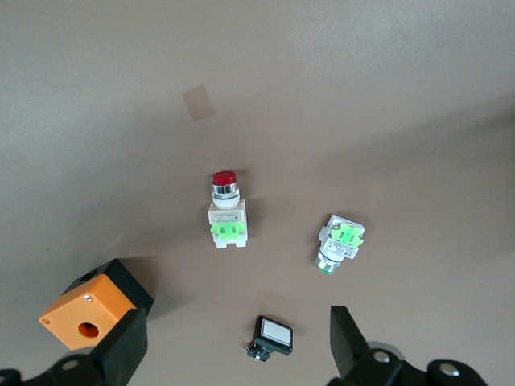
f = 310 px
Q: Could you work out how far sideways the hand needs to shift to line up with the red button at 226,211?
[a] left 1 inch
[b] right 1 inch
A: [a]
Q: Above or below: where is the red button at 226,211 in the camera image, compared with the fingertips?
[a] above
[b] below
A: [a]
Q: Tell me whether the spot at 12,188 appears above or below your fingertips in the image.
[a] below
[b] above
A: [b]
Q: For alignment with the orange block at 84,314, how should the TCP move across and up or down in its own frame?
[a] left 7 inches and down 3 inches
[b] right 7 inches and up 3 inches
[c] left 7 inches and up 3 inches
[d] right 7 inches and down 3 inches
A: [a]
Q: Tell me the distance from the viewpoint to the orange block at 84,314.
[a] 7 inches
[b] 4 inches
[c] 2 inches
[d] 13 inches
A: [d]
